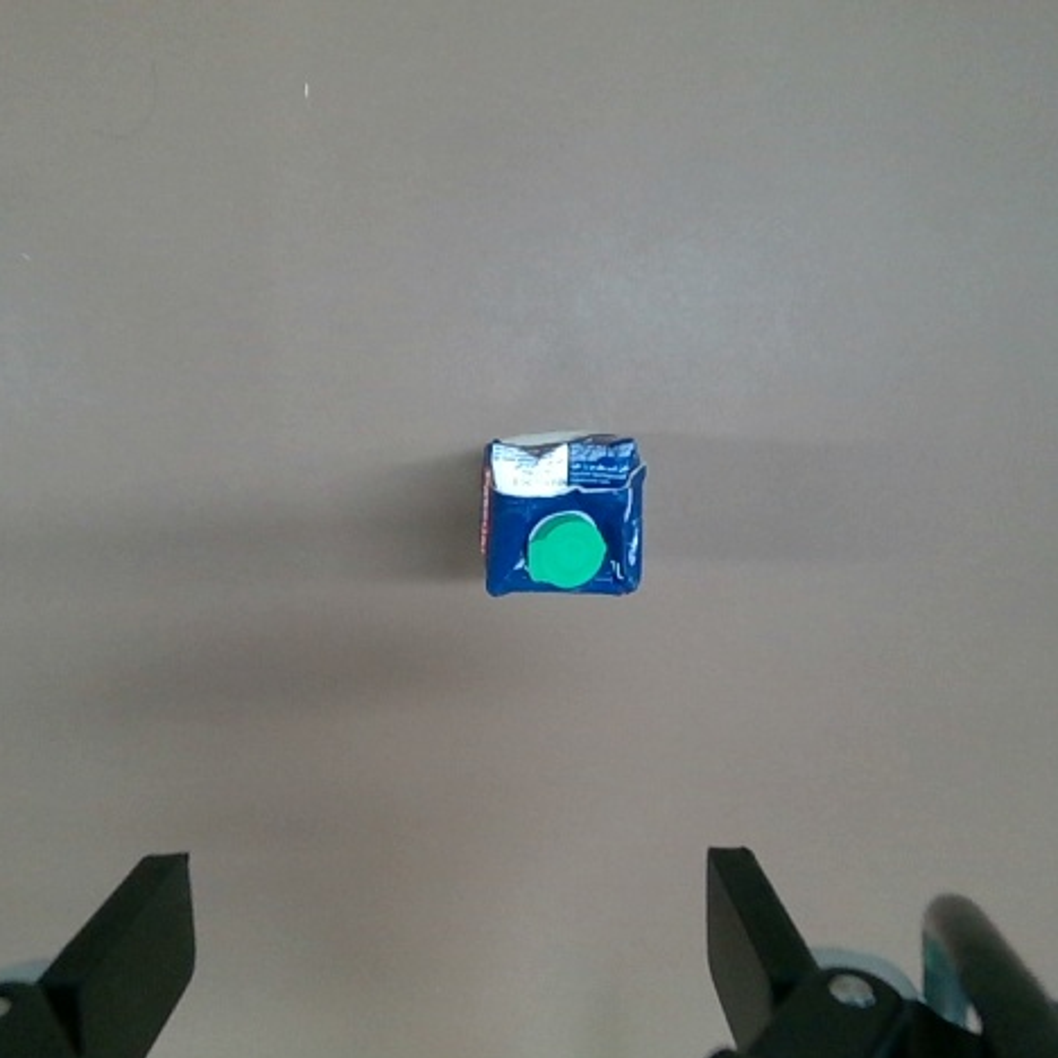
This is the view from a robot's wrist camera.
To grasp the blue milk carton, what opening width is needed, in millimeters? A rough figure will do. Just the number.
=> 71
